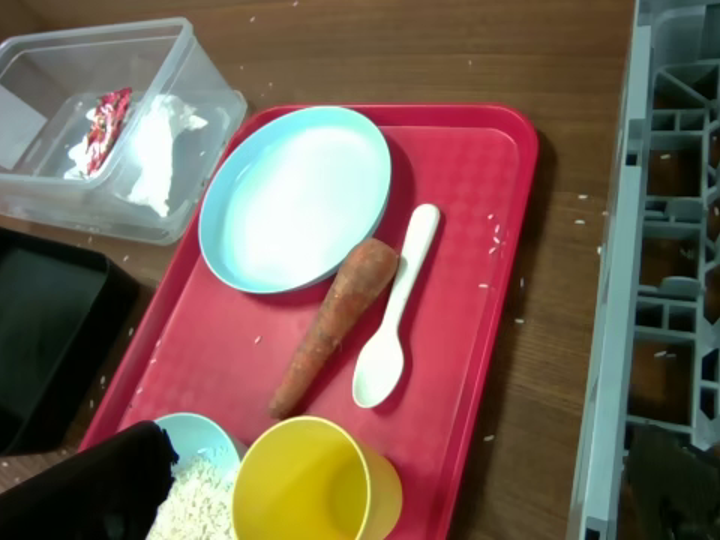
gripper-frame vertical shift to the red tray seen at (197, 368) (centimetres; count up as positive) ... -16.6
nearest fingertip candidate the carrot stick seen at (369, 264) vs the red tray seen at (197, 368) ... carrot stick
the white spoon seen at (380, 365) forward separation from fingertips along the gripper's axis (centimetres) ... 20.2
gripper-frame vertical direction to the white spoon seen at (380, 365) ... down
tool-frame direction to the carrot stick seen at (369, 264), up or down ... down
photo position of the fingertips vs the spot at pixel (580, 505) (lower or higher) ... higher
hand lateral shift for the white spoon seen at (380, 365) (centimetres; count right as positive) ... -1.3
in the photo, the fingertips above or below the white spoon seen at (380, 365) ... below
